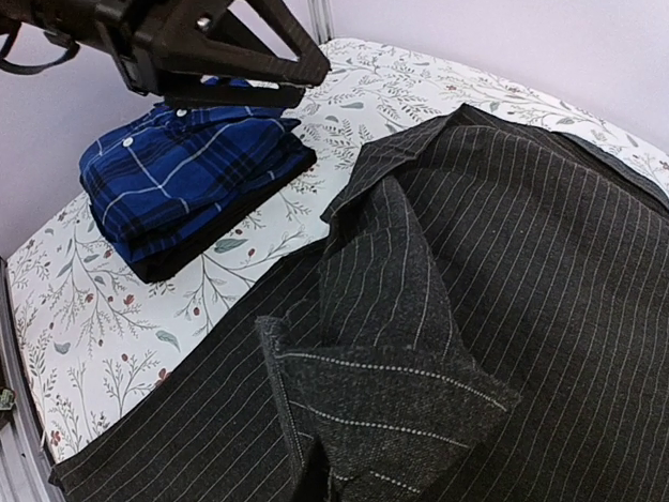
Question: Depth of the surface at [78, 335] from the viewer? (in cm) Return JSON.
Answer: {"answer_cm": 28.5}

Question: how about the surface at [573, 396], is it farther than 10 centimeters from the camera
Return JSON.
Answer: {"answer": true}

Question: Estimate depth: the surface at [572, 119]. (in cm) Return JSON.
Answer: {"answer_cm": 38.8}

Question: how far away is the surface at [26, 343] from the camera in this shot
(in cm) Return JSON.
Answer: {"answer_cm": 28.5}

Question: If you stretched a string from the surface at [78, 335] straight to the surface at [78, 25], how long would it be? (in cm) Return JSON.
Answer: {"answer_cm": 27.9}

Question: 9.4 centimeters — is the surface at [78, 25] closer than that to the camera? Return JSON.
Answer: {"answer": false}

